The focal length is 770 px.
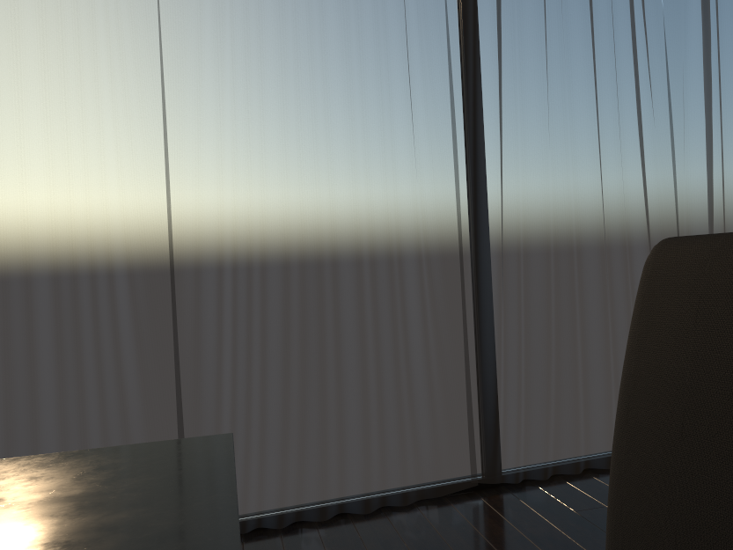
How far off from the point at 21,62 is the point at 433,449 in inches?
78.2

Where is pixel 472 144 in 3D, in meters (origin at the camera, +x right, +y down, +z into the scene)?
(0.44, -0.54, 3.19)

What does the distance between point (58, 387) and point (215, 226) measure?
73cm

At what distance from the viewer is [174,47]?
9.28ft

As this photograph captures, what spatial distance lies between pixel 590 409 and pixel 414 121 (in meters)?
1.46

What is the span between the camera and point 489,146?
10.3ft

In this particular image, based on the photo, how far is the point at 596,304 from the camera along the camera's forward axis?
3.29m

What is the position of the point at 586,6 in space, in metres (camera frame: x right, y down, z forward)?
(0.95, -1.17, 3.25)

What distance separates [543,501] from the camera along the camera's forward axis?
2976mm

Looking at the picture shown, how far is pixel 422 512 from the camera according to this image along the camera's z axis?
298cm

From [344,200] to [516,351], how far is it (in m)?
0.95

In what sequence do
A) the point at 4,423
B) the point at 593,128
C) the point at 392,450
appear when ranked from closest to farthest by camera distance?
the point at 4,423, the point at 392,450, the point at 593,128

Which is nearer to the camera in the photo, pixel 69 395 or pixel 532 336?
pixel 69 395

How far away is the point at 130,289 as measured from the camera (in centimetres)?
282

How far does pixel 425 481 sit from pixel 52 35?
82.6 inches

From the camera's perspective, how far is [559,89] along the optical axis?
10.7ft

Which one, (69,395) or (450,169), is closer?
(69,395)

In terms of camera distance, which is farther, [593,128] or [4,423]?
[593,128]

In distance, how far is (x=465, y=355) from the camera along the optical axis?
3131 millimetres

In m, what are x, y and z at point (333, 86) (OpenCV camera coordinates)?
(-0.13, -0.73, 3.01)

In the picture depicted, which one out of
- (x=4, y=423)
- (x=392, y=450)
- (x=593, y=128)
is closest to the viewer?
(x=4, y=423)

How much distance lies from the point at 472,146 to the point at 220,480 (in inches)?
102

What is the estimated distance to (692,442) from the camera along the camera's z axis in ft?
2.00
